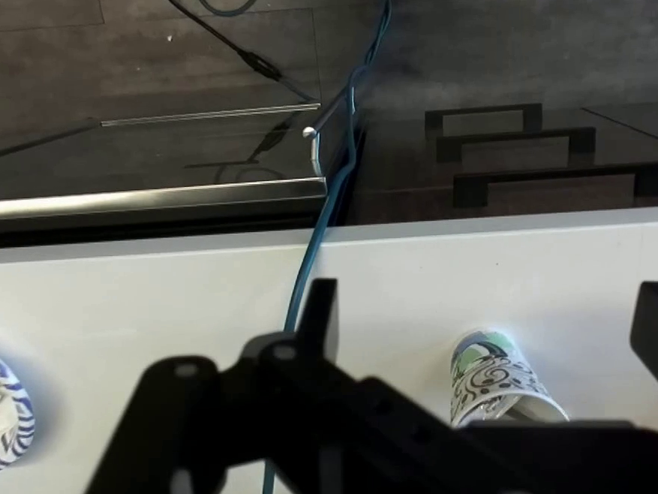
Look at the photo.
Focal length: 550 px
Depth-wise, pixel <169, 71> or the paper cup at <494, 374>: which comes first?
the paper cup at <494, 374>
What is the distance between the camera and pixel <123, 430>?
96 millimetres
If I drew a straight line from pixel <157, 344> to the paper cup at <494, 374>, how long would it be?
298 millimetres
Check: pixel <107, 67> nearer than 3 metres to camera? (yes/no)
yes
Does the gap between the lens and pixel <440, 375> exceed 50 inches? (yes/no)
no
